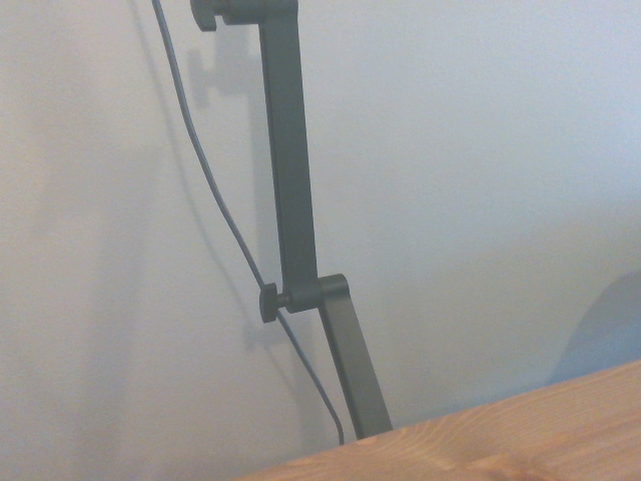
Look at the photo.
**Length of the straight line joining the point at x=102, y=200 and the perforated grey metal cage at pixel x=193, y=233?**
Not visible.

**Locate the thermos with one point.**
Thermos not visible.

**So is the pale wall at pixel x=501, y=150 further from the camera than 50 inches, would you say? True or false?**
False.

